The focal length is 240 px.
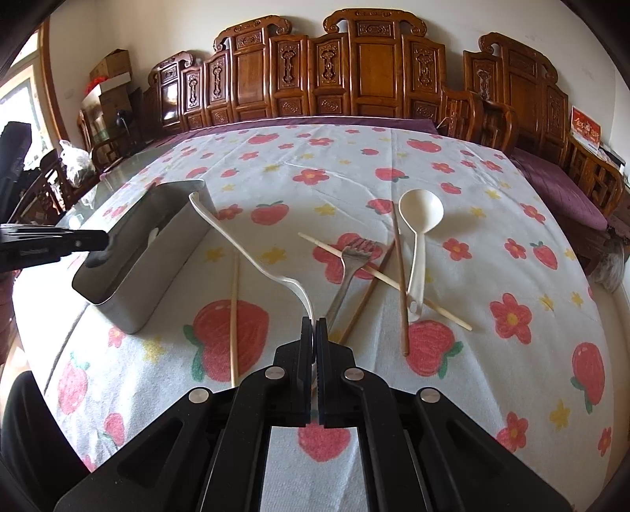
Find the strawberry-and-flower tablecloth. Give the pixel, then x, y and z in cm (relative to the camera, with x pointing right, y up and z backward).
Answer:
[491, 243], at (21.5, 2.7, -23.4)

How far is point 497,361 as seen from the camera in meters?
0.15

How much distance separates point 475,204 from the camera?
0.29 m

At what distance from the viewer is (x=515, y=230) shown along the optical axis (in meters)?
0.25

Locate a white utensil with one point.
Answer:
(244, 251)

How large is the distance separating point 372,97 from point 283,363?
126.8cm

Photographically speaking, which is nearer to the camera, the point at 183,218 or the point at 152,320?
the point at 152,320

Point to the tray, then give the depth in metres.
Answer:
(157,267), 0.212 metres

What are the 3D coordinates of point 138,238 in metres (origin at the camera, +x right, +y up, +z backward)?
(-0.258, 0.040, -0.288)

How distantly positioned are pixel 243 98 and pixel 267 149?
1.03 meters

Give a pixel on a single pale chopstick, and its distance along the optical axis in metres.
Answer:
[234, 315], 0.203 metres

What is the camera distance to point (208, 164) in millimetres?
467

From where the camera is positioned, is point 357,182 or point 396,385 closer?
point 396,385

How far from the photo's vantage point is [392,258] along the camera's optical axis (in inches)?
9.14

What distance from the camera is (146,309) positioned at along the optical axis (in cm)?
20.0

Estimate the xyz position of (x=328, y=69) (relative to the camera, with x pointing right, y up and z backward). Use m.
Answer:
(0.078, 0.998, -0.931)

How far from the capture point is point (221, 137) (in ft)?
2.01

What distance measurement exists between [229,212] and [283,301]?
17.5cm

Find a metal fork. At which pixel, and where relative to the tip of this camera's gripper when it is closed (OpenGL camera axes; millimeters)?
(351, 267), offset (34, 35, -96)

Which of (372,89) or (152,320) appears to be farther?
(372,89)

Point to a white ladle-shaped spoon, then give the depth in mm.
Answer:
(418,221), 258 mm

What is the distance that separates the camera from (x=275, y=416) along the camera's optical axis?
66 millimetres

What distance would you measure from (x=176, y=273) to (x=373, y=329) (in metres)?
0.21
